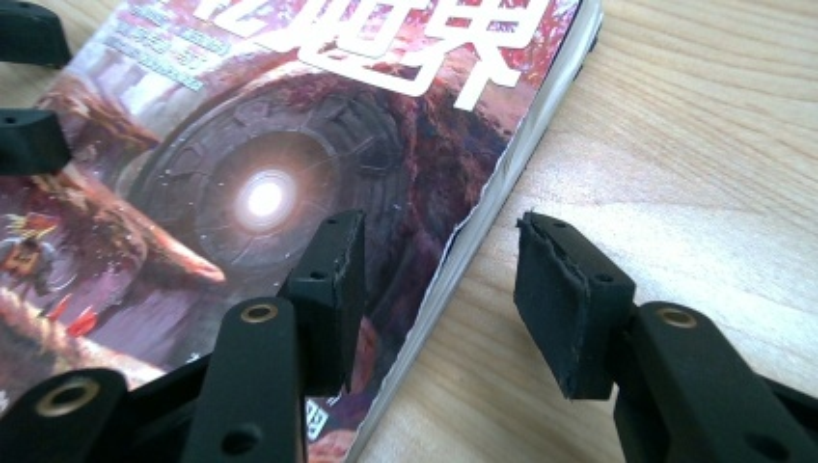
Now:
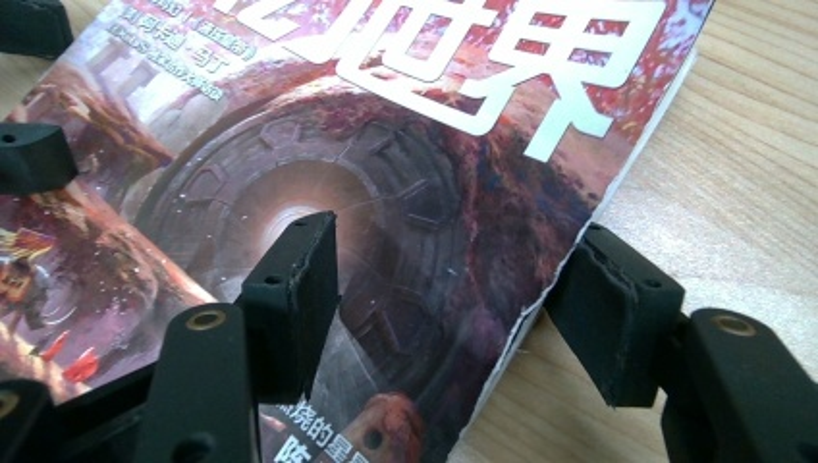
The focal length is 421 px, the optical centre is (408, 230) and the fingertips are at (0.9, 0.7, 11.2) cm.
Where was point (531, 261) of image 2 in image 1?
[461, 189]
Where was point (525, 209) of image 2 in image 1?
[455, 149]
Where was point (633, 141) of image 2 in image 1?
[536, 87]
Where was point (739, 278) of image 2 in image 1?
[657, 200]
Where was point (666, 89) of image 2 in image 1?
[560, 45]
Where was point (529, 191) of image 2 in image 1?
[458, 135]
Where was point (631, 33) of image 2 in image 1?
[533, 6]
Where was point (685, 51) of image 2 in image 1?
[571, 15]
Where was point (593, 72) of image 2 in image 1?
[505, 38]
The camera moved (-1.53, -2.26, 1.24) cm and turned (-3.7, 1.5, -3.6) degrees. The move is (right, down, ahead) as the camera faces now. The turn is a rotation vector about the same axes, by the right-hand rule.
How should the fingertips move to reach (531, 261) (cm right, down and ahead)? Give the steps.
In image 1: (461, 189)
Lens distortion: small
Corrected for the turn = (461, 189) rotated by (3.7, -1.5, 3.6) degrees = (454, 165)
Parallax in y = 165 − 261 = -96 px
Pixels from centre = 165 − 230 = -65 px
Depth = (focal length × move down − pixels from centre × move ahead) / parallax = (421 × (-2.26) − (-65) × 1.24) / (-96) = (-951.46 − (-80.6)) / (-96) = -870.86 / (-96) = 9.1 cm
Right of the camera = (x − centre x) × depth / focal length = (531 − 408) × 9.1 / 421 = 2.7 cm
Down from the camera = (y − centre y) × depth / focal length = (261 − 230) × 9.1 / 421 = 0.7 cm
Offset = (right, down, depth) − fingertips = (2.7, 0.7, 9.1) − (0.9, 0.7, 11.2) = (1.8, 0.0, -2.1) cm
Would the fingertips close on that exact spot? yes
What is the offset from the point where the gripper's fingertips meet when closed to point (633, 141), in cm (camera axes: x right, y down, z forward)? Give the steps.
In image 1: (536, 87)
Lens distortion: small
Corrected for the turn = (536, 87) rotated by (3.7, -1.5, 3.6) degrees = (537, 65)
Parallax in x = 537 − 633 = -96 px
Pixels from centre = 537 − 408 = 129 px
Depth = (focal length × move right − pixels from centre × move ahead) / parallax = (421 × (-1.53) − 129 × 1.24) / (-96) = (-644.13 − 159.96) / (-96) = -804.09 / (-96) = 8.4 cm
Right of the camera = (x − centre x) × depth / focal length = (633 − 408) × 8.4 / 421 = 4.5 cm
Down from the camera = (y − centre y) × depth / focal length = (141 − 230) × 8.4 / 421 = -1.8 cm
Offset = (right, down, depth) − fingertips = (4.5, -1.8, 8.4) − (0.9, 0.7, 11.2) = (3.6, -2.5, -2.8) cm
Would the fingertips close on that exact spot? no
